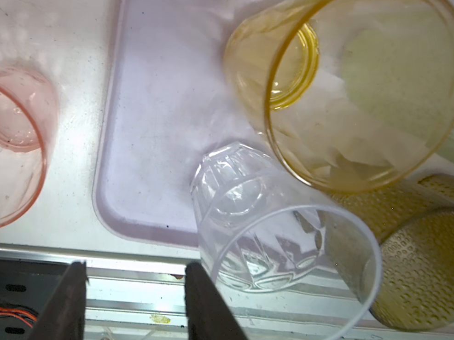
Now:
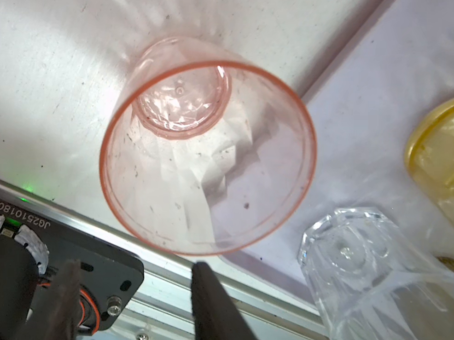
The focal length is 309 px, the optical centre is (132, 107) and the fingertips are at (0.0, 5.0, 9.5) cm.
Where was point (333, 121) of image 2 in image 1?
[153, 85]
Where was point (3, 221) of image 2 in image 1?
out of view
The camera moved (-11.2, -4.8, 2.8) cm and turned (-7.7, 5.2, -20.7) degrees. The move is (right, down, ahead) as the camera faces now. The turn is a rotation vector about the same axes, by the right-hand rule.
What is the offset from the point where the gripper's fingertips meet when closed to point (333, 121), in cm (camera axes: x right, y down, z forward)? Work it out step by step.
Match in image 1: (153, 85)
Lens distortion: small
Corrected for the turn = (153, 85) rotated by (7.7, -5.2, 20.7) degrees = (140, 48)
Disparity in x = 140 − 333 = -193 px
Pixels from centre = 140 − 132 = 8 px
Depth = (focal length × move right − pixels from centre × move ahead) / disparity = (309 × (-11.2) − 8 × 2.8) / (-193) = (-3460.8 − 22.4) / (-193) = -3483.2 / (-193) = 18.0 cm
Right of the camera = (x − centre x) × depth / focal length = (333 − 132) × 18.0 / 309 = 11.7 cm
Down from the camera = (y − centre y) × depth / focal length = (121 − 107) × 18.0 / 309 = 0.8 cm
From the fingertips = (right, down, depth) − fingertips = (11.7, 0.8, 18.0) − (0.0, 5.0, 9.5) = (11.7, -4.2, 8.5) cm
Between the fingers? no
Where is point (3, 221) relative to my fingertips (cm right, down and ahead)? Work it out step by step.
Match in image 1: out of view, so can't triangulate
Depth by eye ≈ 19.6 cm
Right of the camera ≈ -8.2 cm
Down from the camera ≈ 6.8 cm
From the fingertips = (right, down, depth) − fingertips = (-8.2, 6.8, 19.6) − (0.0, 5.0, 9.5) = (-8.2, 1.8, 10.1) cm
Between the fingers? no
